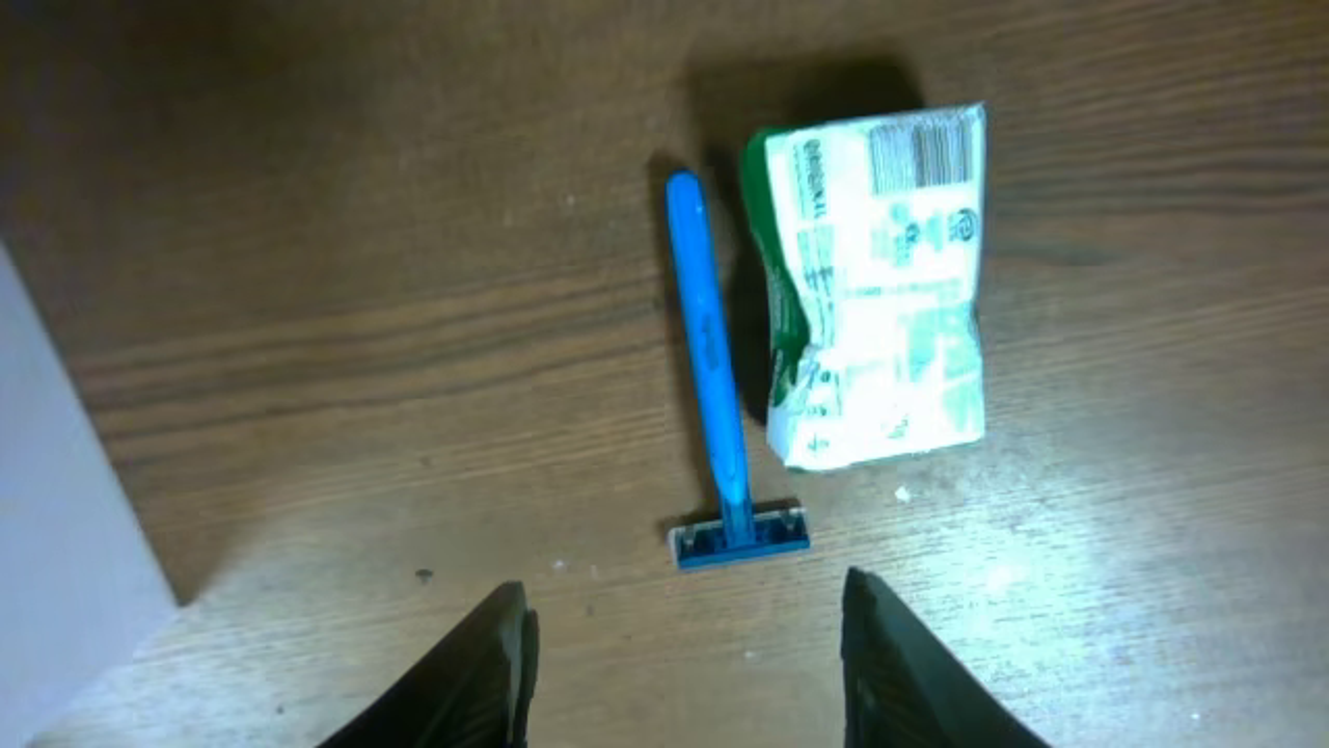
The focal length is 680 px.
Q: Hey, how wide's the green Dettol packet? Measure in millimeters. Digits only.
A: 51
Q: How big is the green Dettol packet along its longest side? Measure in millimeters. Digits only.
A: 82
Q: What depth would a depth sensor at the camera report for the green Dettol packet? Measure in millimeters. Digits only.
A: 155
Q: How much distance lies between the blue razor at (x=750, y=537) and the green Dettol packet at (x=860, y=185), point to point? Measure in millimeters. Digits only.
A: 102
